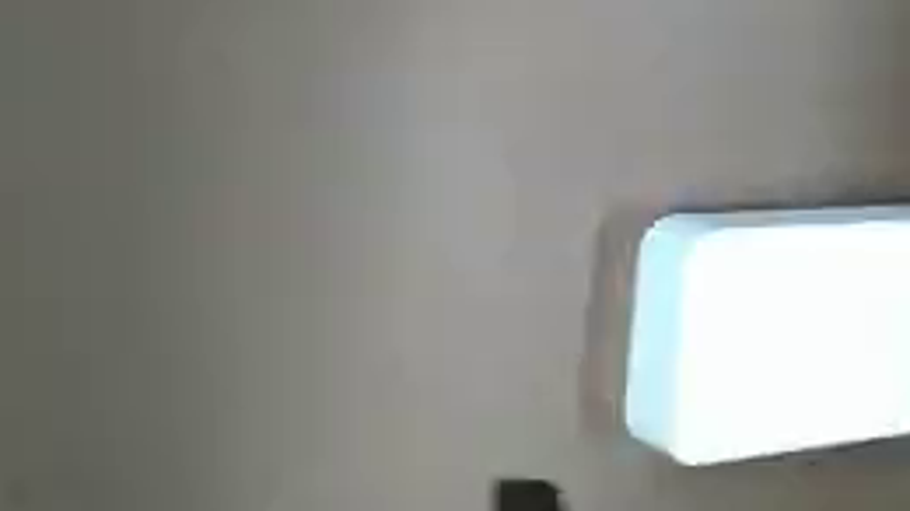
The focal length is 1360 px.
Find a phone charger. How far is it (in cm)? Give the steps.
Pixel: (799, 327)
Endpoints: (822, 212), (830, 447)
Size in the image = sqrt((830 - 822)^2 + (447 - 212)^2) = 235 px
Actual size ≈ 9.1 cm
Depth = focal length * actual size / size in the image = 1360 * 9.1 / 235 = 52.7 cm
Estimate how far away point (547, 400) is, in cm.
48.8
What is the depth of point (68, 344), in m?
0.406
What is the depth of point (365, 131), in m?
0.442
